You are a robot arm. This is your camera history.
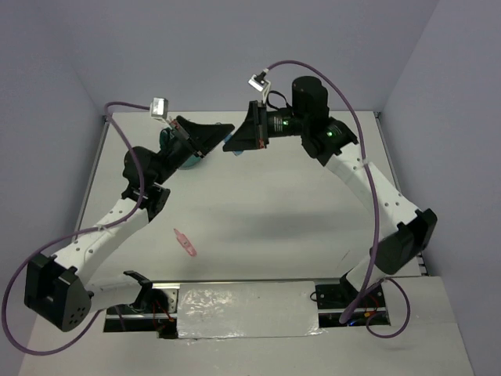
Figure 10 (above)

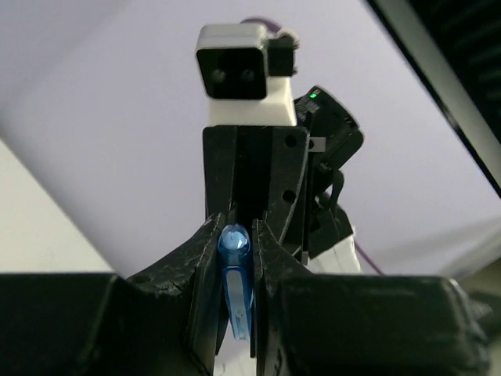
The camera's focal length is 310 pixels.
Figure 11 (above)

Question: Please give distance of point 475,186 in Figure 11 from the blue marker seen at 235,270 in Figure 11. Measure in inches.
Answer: 33.6

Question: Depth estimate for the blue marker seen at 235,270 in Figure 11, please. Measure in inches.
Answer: 4.2

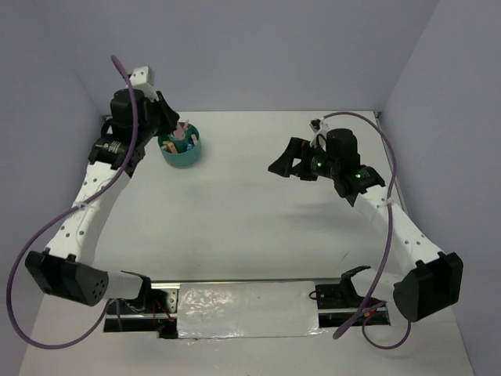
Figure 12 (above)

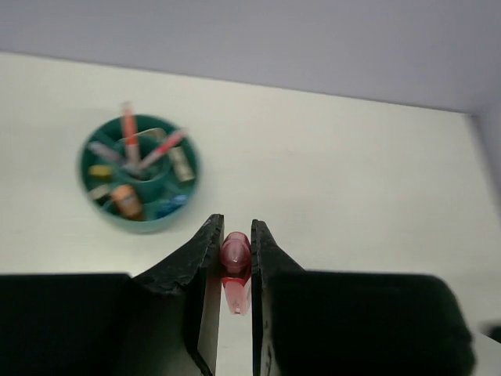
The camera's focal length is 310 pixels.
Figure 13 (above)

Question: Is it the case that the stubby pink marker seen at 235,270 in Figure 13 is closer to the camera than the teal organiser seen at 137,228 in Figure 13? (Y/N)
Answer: Y

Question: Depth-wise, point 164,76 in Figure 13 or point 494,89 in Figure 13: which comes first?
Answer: point 164,76 in Figure 13

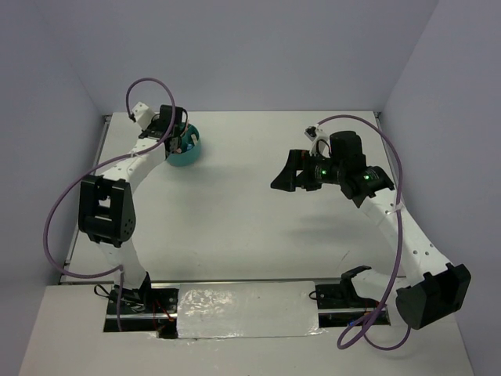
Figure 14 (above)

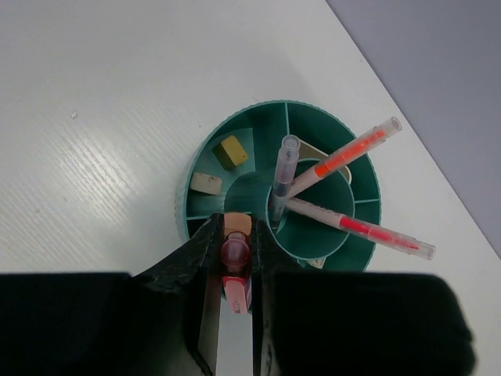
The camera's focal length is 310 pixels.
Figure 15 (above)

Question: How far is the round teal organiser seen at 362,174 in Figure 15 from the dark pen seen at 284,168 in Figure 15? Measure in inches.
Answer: 4.4

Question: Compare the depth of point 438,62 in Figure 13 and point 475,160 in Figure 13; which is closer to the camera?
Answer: point 438,62 in Figure 13

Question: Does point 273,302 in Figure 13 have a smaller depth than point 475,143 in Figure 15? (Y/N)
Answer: Y

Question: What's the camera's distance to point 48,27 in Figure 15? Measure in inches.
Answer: 9.8

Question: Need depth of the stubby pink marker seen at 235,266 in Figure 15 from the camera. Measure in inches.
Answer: 4.6

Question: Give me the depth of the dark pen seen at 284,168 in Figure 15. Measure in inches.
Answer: 5.9

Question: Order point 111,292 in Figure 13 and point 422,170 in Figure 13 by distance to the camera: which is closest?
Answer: point 111,292 in Figure 13

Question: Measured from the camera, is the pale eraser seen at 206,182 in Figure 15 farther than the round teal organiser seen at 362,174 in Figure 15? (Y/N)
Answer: N

